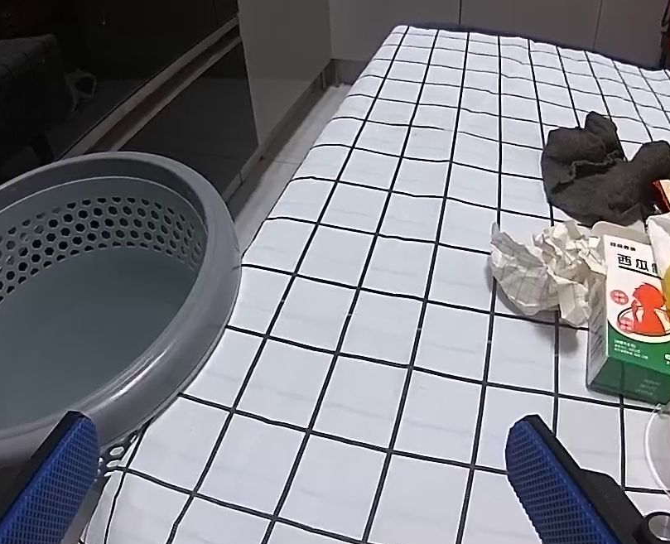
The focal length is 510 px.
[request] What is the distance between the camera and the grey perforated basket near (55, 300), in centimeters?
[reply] 41.6 cm from the camera.
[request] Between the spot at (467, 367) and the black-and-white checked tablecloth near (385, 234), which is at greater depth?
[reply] The black-and-white checked tablecloth near (385, 234), it's more distant.
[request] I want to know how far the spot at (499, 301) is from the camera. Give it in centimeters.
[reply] It's 28.4 cm away.
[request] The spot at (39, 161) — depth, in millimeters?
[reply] The spot at (39, 161) sits about 477 mm away.
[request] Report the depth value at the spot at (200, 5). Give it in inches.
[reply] I'd estimate 27.3 in.
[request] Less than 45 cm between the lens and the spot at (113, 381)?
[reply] Yes
